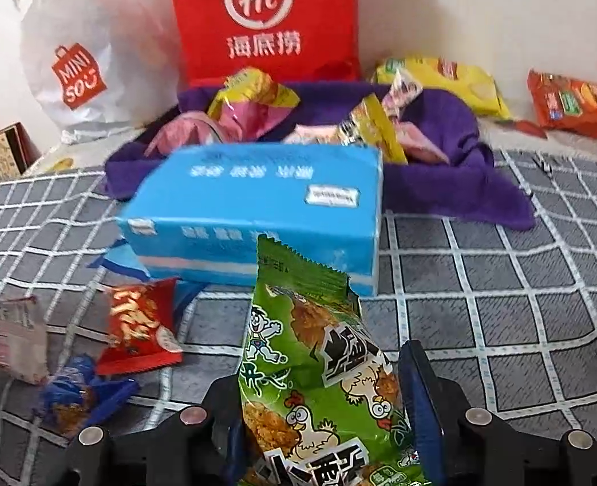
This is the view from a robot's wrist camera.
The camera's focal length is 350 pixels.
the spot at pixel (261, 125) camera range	34.6 cm.
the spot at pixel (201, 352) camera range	18.4 cm.
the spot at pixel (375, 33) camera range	43.7 cm.
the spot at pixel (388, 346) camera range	17.4 cm.
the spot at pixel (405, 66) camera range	40.0 cm.
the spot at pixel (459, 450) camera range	6.3 cm.
